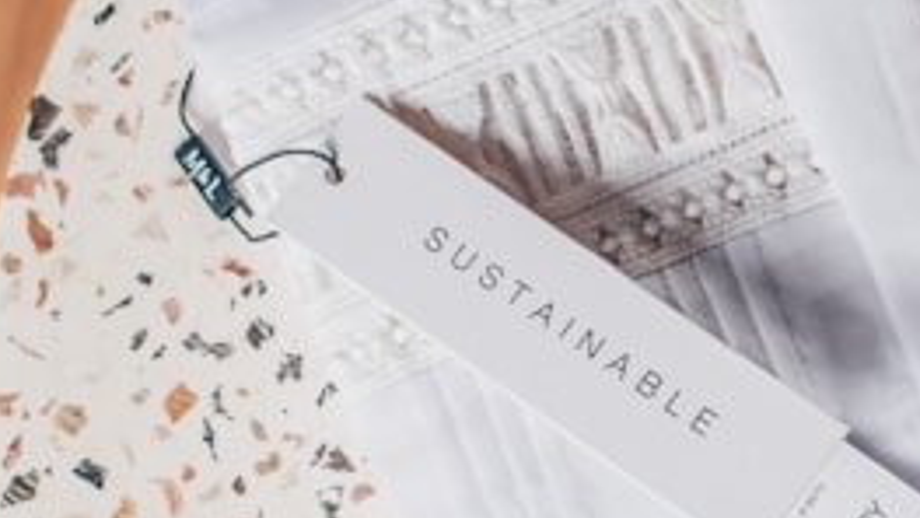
Tell me how far into the scene the tag string at (225, 176) sits, measured from the camera.
Answer: Somewhere near 49.4 cm.
In this picture, how far from the camera is the small white label tag at (603, 362)?
Answer: That's 45.5 cm.
Depth reading at the point at (848, 456)?
Answer: Somewhere near 45.5 cm.
How far away from the viewer does the point at (260, 505) sit?
Answer: Depth: 51.1 cm.
In this picture, how far from the camera is the point at (522, 138)?
Answer: It's 47.0 cm away.
Tell me the distance between the camera and the point at (816, 512).
Answer: It's 45.2 cm away.
